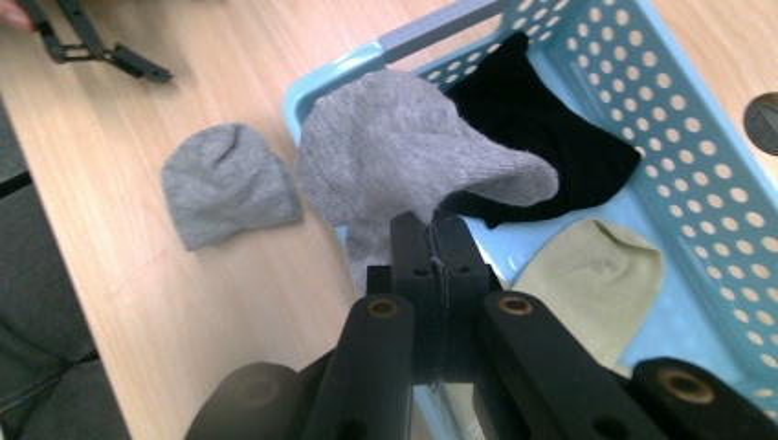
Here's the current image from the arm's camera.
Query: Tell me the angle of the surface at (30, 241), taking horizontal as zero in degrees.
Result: 10°
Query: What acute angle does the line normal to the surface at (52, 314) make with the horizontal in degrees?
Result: 48°
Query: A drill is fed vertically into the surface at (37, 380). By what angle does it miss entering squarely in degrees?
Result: 71°
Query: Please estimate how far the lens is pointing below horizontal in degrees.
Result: 81°
